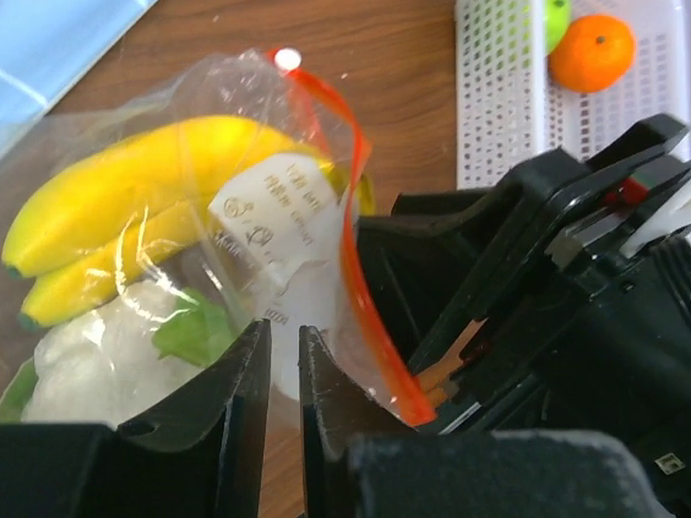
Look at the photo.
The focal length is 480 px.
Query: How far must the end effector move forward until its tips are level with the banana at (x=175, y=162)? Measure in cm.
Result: Around 10.2 centimetres.
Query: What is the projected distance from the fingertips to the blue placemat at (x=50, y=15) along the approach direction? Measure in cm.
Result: Around 18.4 centimetres.
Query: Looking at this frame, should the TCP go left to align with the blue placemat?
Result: Yes.
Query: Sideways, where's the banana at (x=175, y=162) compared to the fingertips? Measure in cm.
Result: Left 5.5 centimetres.
